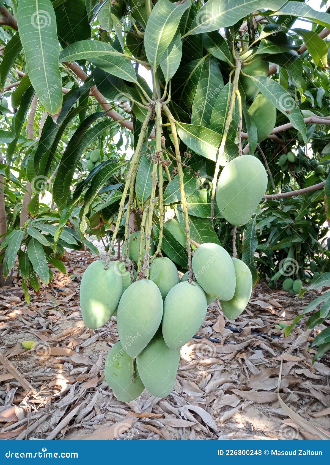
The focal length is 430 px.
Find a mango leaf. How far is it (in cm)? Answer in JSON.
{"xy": [100, 58], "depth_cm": 69.2}
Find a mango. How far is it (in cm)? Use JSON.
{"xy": [139, 316], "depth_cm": 60.7}
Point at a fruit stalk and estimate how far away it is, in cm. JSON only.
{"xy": [181, 190], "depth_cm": 63.5}
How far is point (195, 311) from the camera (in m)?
0.62
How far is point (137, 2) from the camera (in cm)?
76.7
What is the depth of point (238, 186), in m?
0.64
